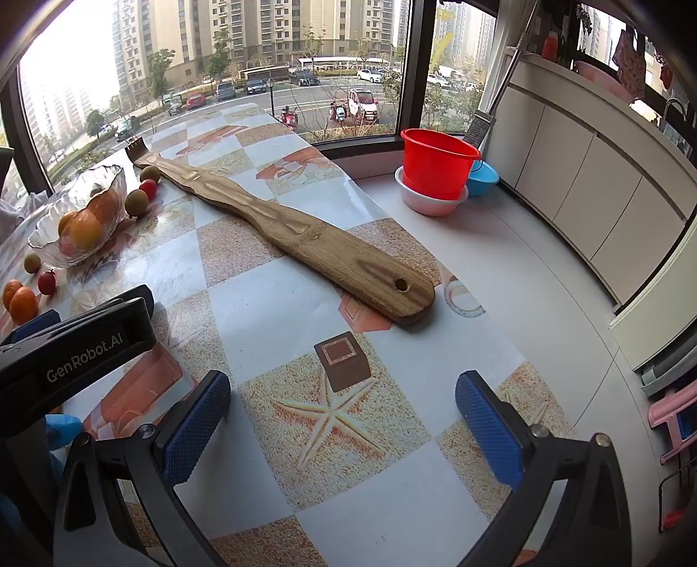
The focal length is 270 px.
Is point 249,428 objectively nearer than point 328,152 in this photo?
Yes

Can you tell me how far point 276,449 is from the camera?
96 millimetres

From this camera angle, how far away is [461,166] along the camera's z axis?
34.22 inches

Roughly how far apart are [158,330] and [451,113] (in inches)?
64.33

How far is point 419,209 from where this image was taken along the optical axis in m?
1.054

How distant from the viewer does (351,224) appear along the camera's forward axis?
0.559 ft

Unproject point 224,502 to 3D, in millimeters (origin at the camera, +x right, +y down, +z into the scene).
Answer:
(-49, 85, 79)

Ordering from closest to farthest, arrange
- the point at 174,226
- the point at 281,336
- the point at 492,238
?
1. the point at 281,336
2. the point at 174,226
3. the point at 492,238

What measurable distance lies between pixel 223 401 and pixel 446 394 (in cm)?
9.7

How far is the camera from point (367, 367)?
0.117 metres

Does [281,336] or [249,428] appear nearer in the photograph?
[249,428]

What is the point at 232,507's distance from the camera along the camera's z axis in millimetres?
78

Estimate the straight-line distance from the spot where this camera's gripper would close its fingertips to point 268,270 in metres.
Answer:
0.072

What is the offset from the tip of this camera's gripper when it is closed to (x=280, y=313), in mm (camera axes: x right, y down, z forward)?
(-32, -29, 5)

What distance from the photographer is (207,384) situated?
0.092 m

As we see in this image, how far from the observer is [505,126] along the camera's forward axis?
0.995 m

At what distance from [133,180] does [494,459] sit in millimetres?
419

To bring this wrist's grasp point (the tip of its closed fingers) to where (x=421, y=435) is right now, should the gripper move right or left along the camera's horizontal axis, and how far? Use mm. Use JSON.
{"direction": "right", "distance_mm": 32}

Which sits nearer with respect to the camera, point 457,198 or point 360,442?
point 360,442

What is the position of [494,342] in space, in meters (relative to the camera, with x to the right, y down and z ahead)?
(0.079, 0.023, 0.121)

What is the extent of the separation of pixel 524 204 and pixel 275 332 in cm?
158.5

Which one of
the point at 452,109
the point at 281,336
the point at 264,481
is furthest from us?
the point at 452,109

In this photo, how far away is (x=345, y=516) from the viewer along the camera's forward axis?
0.079 meters

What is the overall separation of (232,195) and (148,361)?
5.16 inches

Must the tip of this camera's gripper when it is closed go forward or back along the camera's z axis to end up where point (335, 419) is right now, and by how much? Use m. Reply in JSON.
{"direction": "back", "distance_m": 0.025}

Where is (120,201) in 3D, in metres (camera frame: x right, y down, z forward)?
(-0.198, -0.086, 0.167)

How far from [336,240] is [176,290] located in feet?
0.338
